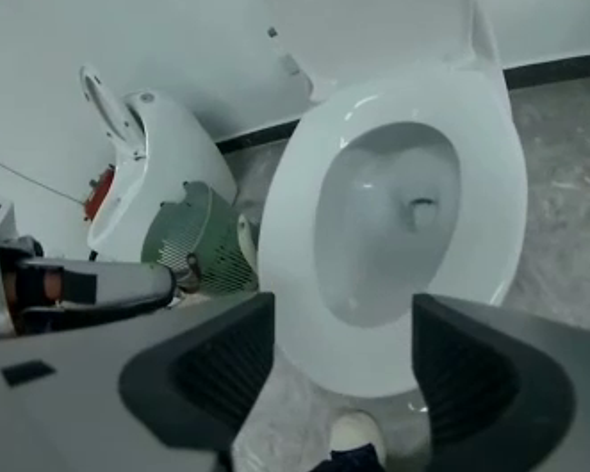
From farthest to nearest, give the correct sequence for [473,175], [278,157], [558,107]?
[278,157] → [558,107] → [473,175]

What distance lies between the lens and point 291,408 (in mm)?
704

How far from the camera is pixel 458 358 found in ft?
0.261

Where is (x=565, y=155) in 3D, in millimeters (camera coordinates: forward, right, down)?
(494, 737, -174)

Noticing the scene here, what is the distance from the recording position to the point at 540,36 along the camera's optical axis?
0.450 meters

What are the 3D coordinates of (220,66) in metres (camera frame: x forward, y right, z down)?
(0.967, -0.337, -0.683)

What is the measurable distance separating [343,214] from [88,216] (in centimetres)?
143.1

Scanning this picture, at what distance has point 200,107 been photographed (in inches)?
49.07

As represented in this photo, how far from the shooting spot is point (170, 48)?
939mm

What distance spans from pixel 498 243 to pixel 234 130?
53.70 inches

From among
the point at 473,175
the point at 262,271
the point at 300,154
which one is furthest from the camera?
the point at 300,154

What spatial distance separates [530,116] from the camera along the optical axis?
1.931ft

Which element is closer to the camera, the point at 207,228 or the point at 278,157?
the point at 207,228

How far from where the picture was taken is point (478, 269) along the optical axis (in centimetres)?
23.1

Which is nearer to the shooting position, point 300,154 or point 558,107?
point 300,154

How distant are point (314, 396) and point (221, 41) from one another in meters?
1.198

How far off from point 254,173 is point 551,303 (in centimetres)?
122.4

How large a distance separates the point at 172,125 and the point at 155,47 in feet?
1.377

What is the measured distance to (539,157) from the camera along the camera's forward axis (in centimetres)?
54.3

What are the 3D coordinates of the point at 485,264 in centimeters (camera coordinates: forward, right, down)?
(22.5, 18.0, 3.6)

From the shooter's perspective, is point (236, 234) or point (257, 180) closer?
point (236, 234)

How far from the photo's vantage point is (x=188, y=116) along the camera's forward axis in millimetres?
1019

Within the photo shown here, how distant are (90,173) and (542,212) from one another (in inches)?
79.41
